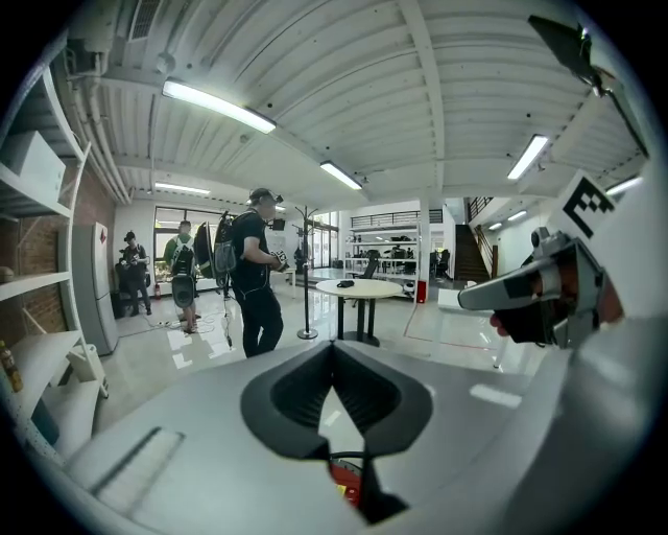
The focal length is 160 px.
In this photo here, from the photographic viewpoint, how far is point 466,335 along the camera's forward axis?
5.337ft

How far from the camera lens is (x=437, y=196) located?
317.7 cm

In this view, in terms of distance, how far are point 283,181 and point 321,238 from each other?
2292mm

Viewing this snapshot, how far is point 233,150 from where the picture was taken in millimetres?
1917

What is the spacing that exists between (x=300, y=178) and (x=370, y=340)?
3.291 m

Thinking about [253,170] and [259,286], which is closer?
[259,286]

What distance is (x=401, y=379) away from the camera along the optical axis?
60 millimetres

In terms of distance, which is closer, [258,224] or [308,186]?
[258,224]

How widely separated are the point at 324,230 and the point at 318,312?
3.153m

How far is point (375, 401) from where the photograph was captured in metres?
0.065

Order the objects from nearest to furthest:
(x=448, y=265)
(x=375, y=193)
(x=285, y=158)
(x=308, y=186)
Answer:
(x=285, y=158) → (x=308, y=186) → (x=375, y=193) → (x=448, y=265)

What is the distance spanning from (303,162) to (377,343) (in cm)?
306.5

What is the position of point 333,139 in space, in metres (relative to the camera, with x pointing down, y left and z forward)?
(-1.874, -0.026, 1.886)

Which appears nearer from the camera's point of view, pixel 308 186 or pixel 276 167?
pixel 276 167

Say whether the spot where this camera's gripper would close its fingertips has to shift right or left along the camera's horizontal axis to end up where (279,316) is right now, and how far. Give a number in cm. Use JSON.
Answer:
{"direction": "left", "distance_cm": 40.7}

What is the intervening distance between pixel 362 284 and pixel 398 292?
1.392 feet

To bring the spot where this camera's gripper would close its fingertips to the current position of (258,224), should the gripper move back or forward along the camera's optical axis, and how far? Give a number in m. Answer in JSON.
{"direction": "forward", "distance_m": 0.893}

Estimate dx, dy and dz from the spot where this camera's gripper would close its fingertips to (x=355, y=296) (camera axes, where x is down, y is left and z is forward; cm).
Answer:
(16.8, -18.9, 117.8)

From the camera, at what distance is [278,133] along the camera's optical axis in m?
1.553

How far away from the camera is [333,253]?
5.323 metres

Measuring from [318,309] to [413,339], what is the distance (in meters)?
1.724

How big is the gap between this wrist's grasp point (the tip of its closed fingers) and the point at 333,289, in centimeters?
135.9

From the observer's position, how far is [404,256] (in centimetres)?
338.7

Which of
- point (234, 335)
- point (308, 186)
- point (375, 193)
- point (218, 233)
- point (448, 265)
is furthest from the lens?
point (448, 265)

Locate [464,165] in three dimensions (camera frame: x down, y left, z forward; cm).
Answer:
(-188.5, -240.8, 202.9)

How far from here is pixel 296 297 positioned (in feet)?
12.299

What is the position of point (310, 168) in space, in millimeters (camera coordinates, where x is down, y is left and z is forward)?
(-1935, 405, 2699)
